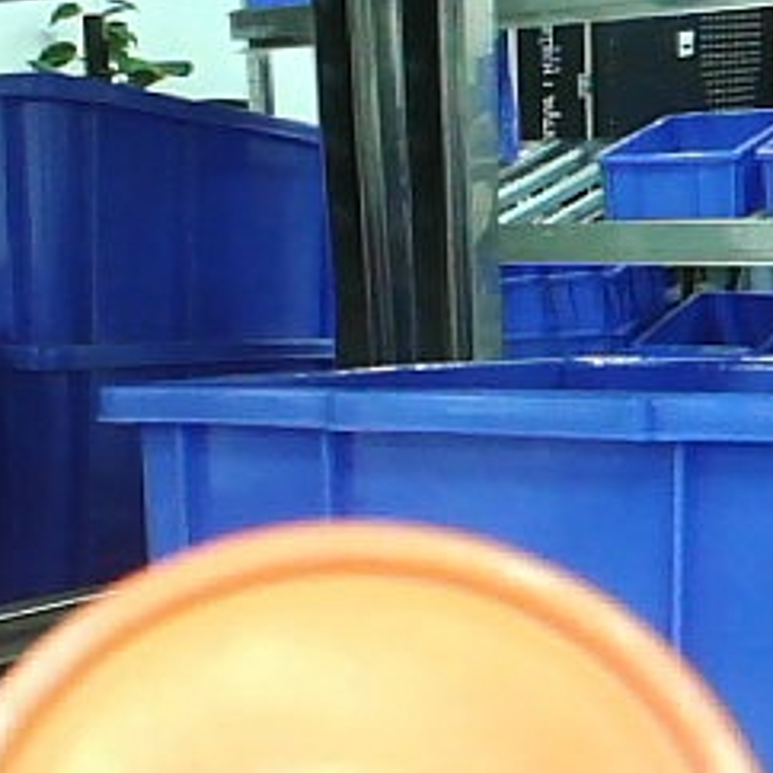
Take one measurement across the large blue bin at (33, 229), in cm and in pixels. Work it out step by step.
True size ≈ 16.4 cm
Opposite edges: (33, 75), (33, 343)
Size in the image = 343 - 75 = 268 px
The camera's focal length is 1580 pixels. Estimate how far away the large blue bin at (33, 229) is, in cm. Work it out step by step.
Distance = focal length · true size / size in the image = 1580 · 16.4 / 268 = 96.7 cm
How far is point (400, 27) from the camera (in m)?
0.95
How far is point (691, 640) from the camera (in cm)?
54.7
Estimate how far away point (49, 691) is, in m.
0.10
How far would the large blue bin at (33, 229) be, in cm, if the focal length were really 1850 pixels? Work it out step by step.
Distance = focal length · true size / size in the image = 1850 · 16.4 / 268 = 113.2 cm
